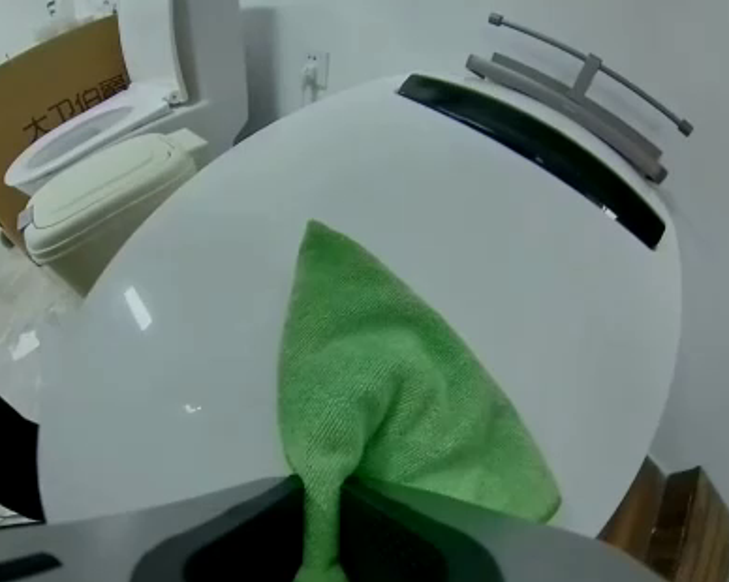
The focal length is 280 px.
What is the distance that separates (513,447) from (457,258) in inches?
4.21

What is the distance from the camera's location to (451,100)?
0.909 feet

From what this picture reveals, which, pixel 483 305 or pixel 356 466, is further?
pixel 483 305

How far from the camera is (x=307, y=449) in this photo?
9.0 cm

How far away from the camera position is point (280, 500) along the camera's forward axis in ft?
0.24

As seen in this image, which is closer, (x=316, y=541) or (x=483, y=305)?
(x=316, y=541)

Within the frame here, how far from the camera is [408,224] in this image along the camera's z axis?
0.18 metres

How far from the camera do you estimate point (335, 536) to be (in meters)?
0.08

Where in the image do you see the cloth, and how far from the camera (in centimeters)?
(395,378), 10.7 centimeters

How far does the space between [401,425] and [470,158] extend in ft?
0.73

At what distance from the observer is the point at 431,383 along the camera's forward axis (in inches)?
4.31

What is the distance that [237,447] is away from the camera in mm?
103

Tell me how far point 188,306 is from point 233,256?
4.1 cm

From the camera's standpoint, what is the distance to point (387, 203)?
0.19 meters

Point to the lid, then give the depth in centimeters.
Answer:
[198, 303], 14.2 centimeters

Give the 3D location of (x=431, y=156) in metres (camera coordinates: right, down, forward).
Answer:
(0.055, -0.110, 0.229)

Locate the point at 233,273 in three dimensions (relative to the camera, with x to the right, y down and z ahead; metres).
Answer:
(-0.075, -0.012, 0.154)

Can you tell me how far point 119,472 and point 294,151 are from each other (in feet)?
0.83

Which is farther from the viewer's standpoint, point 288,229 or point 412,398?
point 288,229
